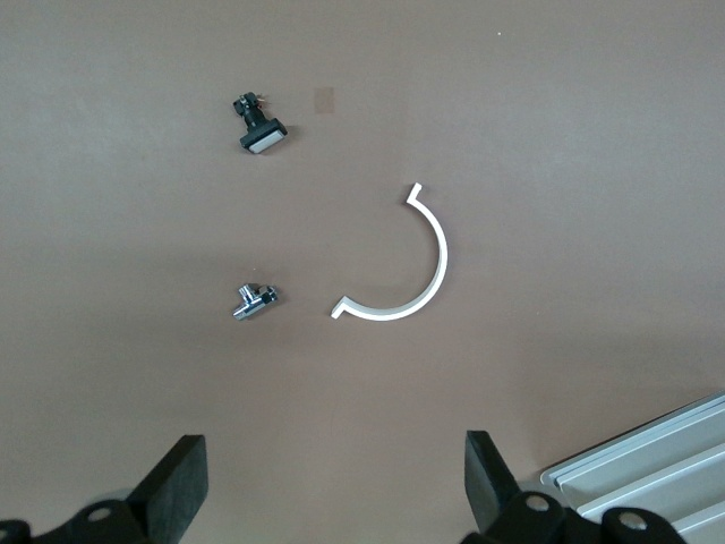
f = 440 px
Give the depth of the cabinet seen at [651, 469] relative to the camera.
Answer:
The range from the camera to the cabinet seen at [651, 469] is 55 centimetres.
Does the spot at pixel [314, 232] lie beyond 110 centimetres of the camera? Yes or no?
Answer:
No
Can you tell how far the spot at pixel [511, 277] is from the camera?
Answer:
The estimated depth of the spot at pixel [511, 277] from the camera is 55 centimetres.
what is distance of the spot at pixel [40, 333] to the camera
Answer:
Relative to the camera, the spot at pixel [40, 333] sits at a depth of 58 centimetres.
How far away from the viewer does the spot at pixel [110, 158] sit?
Answer:
The spot at pixel [110, 158] sits 53 centimetres from the camera.
